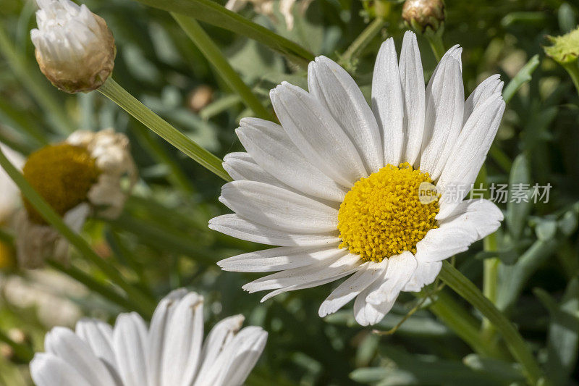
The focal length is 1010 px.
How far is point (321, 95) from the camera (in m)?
0.139
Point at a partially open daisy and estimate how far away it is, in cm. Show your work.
Pixel: (363, 179)
Opposite edges: (224, 269), (500, 82)
Size in the image = sqrt((500 - 224)^2 + (269 - 82)^2) = 333 px
True size ≈ 4.5 cm
Distance from the camera = focal length * true size / size in the image = 1010 * 4.5 / 333 = 13.6 cm
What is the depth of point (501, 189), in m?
0.166
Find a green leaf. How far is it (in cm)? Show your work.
Pixel: (520, 201)
Opposite edges: (515, 240), (522, 154)
Size in the image = sqrt((522 - 515)^2 + (240 - 154)^2) = 86 px
True size ≈ 1.4 cm
Distance from the camera = focal length * true size / size in the image = 1010 * 1.4 / 86 = 16.4 cm
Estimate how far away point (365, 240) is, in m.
0.137
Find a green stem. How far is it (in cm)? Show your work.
Pixel: (162, 127)
Opposite edges: (103, 85), (230, 177)
Size in the image = sqrt((230 - 103)^2 + (177 - 85)^2) = 157 px
True size ≈ 2.0 cm
Distance from the camera = focal length * true size / size in the image = 1010 * 2.0 / 157 = 12.9 cm
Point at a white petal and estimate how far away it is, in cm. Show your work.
Pixel: (412, 98)
Opposite edges: (411, 31), (414, 164)
Size in the image = sqrt((414 - 411)^2 + (164 - 31)^2) = 133 px
True size ≈ 1.8 cm
Distance from the camera = focal length * true size / size in the image = 1010 * 1.8 / 133 = 13.7 cm
